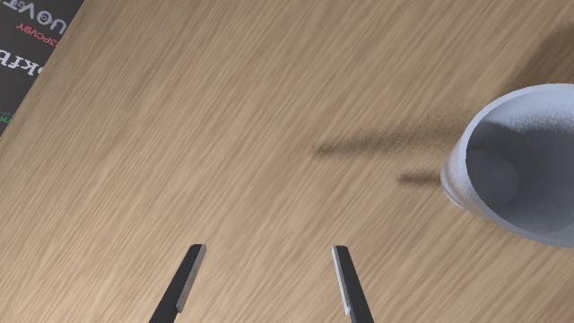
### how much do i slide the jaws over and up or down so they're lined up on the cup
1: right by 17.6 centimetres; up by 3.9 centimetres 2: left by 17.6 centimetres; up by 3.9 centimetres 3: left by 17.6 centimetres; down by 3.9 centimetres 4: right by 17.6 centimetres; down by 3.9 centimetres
1

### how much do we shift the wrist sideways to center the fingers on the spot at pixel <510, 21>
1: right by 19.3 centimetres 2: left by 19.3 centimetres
1

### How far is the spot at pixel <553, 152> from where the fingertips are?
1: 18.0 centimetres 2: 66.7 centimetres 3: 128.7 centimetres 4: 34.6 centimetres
1

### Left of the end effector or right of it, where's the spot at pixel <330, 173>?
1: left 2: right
2

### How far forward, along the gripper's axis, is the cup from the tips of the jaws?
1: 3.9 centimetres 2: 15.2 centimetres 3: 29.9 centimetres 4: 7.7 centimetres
1

